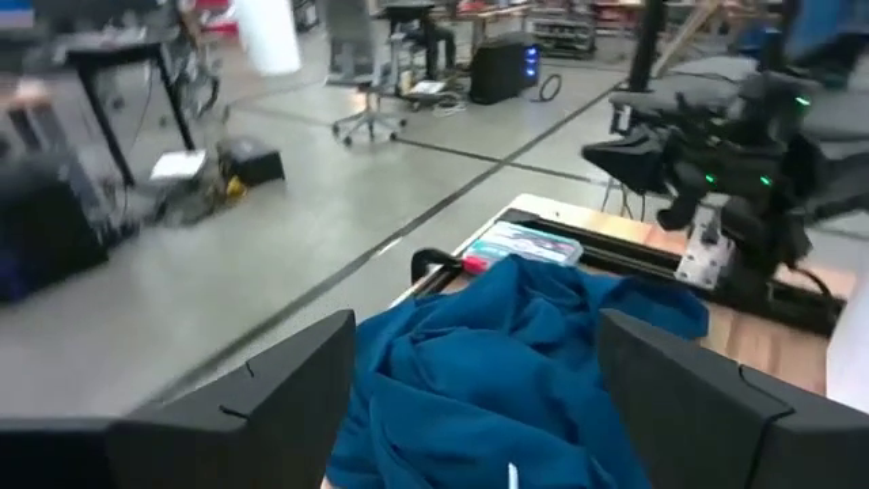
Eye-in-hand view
gripper advance to level with the blue cloth located at <478, 398> (cm): 20.5
the blue cloth located at <478, 398> above/below tool axis (wrist cam) (cm): down by 18.6
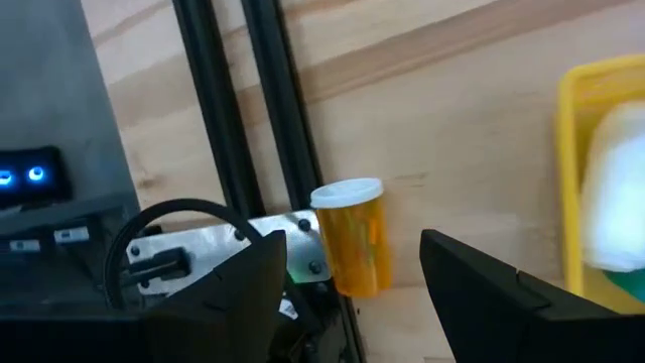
gripper advance to level with the white cap (cm): 8.2
the yellow tray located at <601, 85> above/below tool axis (wrist cam) (cm): up by 4.7
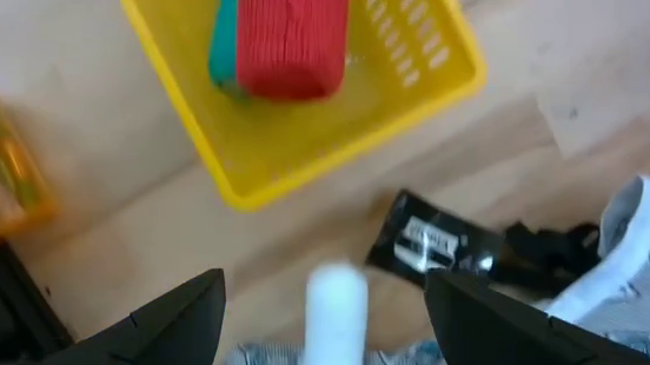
gripper advance to level with the yellow basket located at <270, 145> (cm): 10.2
the red gauze roll above/below tool axis (wrist cam) (cm): up by 7.0
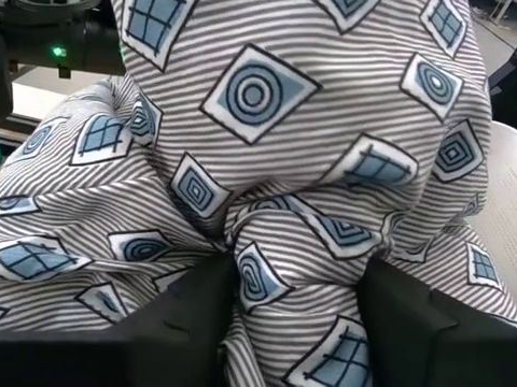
the grey patterned cloth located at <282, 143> above/below tool axis (wrist cam) (cm): up by 3.9
